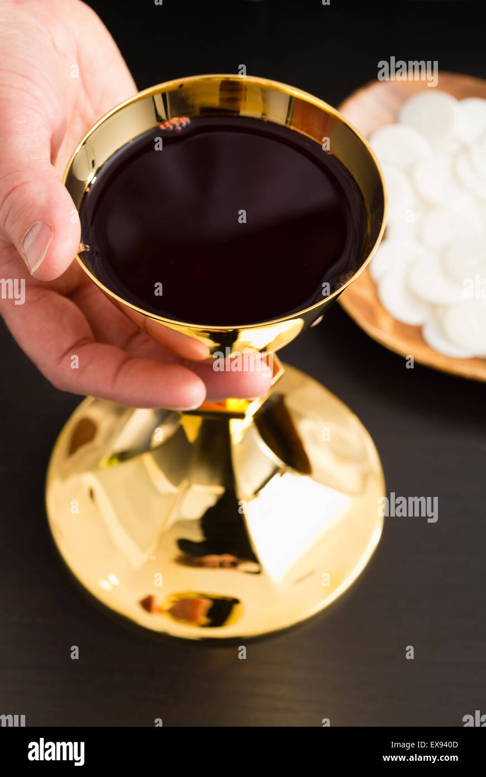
How long is the chalice cup, measured along its longest visible side in metres? Round it.
Answer:
0.19 metres
Is the breadth of the chalice cup smaller than 0.2 metres? Yes or no?
Answer:
yes
So which is further, the chalice cup or the white communion wafer @ <401, 298>?
Answer:
the white communion wafer
will need to grip the dark red wine, how wide is it
Measure in metres. Round it.
Answer:
0.09 metres
I'd like the distance from the camera to the dark red wine. Measure in metres. Round it.
Answer:
0.33 metres
